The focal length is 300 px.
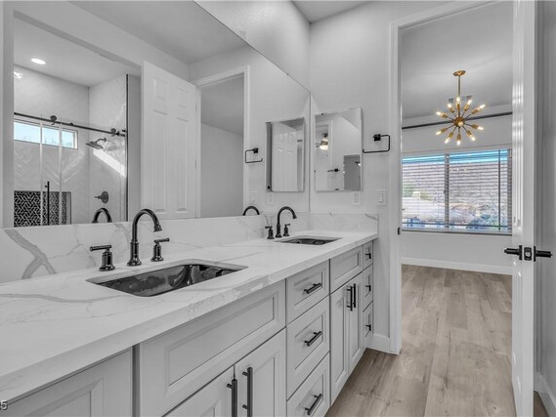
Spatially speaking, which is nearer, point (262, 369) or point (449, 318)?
point (262, 369)

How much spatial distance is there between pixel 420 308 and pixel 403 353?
3.66ft

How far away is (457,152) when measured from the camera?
5185 mm

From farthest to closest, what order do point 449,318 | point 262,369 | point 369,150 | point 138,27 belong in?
point 449,318 > point 369,150 > point 138,27 > point 262,369

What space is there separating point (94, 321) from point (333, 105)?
7.91 feet

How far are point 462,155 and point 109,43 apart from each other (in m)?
5.50

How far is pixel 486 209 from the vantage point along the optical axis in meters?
5.03

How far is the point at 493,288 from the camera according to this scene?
3996 mm

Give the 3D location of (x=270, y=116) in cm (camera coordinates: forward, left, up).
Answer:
(219, 6, 67)

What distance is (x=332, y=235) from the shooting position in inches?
87.7

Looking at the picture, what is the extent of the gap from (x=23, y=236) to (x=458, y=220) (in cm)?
578

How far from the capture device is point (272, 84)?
85.7 inches

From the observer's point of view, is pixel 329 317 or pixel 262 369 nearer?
pixel 262 369

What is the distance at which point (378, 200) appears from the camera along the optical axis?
2338mm

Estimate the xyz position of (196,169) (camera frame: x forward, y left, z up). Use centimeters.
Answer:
(152, 42, 20)

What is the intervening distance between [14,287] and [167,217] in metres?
0.63

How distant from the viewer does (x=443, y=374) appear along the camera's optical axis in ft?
6.47

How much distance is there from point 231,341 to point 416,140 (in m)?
5.54

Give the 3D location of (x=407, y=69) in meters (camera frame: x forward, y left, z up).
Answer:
(3.69, -1.55, 1.67)

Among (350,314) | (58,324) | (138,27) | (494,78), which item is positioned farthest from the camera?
(494,78)

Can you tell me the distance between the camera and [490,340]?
249 cm

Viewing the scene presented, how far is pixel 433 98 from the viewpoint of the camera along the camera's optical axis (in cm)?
458

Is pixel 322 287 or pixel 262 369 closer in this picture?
pixel 262 369
